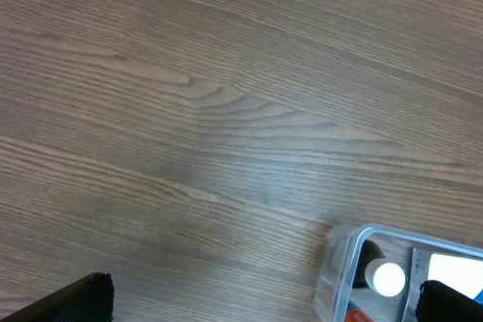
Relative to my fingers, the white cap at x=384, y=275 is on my right.
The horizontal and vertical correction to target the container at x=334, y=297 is 6.6 cm right and 15.9 cm down.
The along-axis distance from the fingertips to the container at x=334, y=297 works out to 14.9 cm.
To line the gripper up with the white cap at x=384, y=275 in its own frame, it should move 10.5 cm right and 12.6 cm down.
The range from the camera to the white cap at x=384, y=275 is 27.8 cm.
